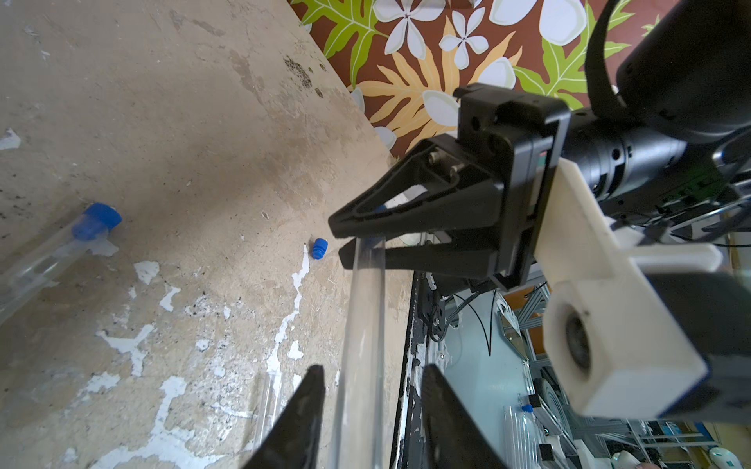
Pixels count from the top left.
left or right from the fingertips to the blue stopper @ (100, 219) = left
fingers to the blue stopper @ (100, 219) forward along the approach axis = 83 mm
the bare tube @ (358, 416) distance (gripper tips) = 13 mm
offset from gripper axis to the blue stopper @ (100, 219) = left by 166 mm, then up by 23 mm
